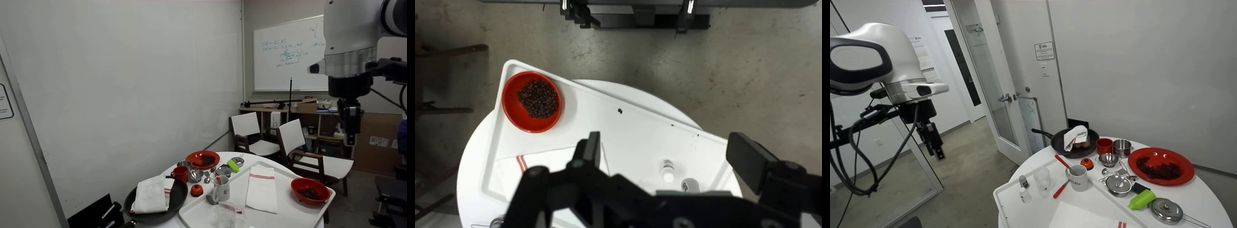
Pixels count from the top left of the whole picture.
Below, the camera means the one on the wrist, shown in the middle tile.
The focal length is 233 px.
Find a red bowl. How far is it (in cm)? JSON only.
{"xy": [514, 105], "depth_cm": 65.0}
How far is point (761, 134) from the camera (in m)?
1.33
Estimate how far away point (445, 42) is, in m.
1.48
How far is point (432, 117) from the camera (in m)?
1.64
